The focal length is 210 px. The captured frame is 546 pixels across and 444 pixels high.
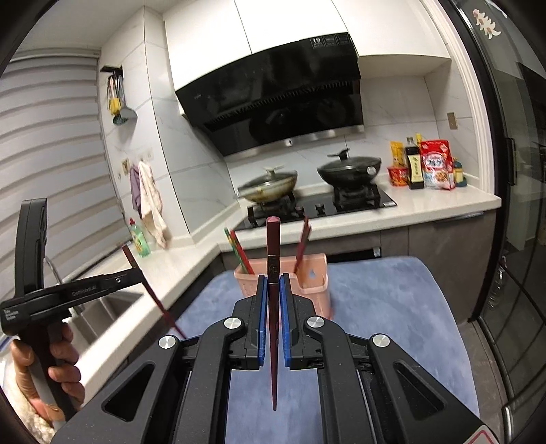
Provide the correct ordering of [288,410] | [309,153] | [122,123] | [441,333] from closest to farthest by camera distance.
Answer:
[288,410]
[441,333]
[122,123]
[309,153]

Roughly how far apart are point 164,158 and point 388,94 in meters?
1.292

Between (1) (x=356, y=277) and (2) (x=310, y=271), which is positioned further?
(1) (x=356, y=277)

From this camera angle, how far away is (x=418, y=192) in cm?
84.7

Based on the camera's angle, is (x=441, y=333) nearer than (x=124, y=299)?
Yes

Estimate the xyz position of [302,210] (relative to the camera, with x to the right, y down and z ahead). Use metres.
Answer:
(0.124, -0.085, 0.928)

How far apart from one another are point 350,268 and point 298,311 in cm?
54.7

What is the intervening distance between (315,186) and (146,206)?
0.970 metres

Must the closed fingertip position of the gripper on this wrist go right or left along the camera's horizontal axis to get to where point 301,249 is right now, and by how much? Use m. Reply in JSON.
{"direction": "right", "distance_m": 0.052}

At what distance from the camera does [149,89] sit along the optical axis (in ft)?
2.315

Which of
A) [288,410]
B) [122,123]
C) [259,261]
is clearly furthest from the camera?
[122,123]

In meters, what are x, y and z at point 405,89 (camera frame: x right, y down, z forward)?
(0.811, -0.869, 0.903)

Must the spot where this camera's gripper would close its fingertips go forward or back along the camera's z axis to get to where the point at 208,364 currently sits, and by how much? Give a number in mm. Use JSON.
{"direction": "back", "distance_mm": 75}

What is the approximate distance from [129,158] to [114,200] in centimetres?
28.4

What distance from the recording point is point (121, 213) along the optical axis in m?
1.004

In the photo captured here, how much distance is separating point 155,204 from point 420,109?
5.294 feet

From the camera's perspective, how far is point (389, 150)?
1.092 m

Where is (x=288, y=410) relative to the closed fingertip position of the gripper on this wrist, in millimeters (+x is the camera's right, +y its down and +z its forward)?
(22, 255, 119)

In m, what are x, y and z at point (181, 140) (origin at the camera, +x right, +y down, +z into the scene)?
(-0.477, -0.457, 0.937)

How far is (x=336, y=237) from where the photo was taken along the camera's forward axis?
30.63 inches

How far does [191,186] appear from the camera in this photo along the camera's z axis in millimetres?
999

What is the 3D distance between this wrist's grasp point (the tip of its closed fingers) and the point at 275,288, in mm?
13

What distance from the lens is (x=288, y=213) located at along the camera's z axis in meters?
1.016

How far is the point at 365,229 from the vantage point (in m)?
0.728

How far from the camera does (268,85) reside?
81.1cm

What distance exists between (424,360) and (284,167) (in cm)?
124.0

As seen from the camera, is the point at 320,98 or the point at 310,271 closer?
the point at 310,271
